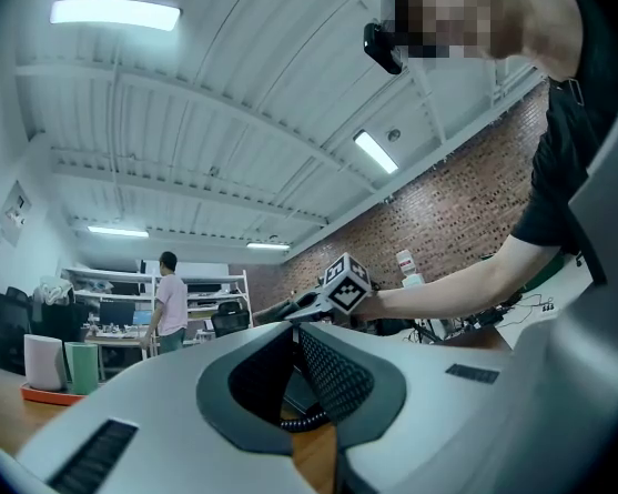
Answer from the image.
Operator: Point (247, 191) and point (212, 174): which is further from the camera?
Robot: point (247, 191)
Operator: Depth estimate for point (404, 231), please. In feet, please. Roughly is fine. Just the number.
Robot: 12
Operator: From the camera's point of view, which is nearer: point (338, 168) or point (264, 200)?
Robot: point (338, 168)
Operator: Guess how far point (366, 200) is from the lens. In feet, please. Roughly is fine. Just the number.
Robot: 13
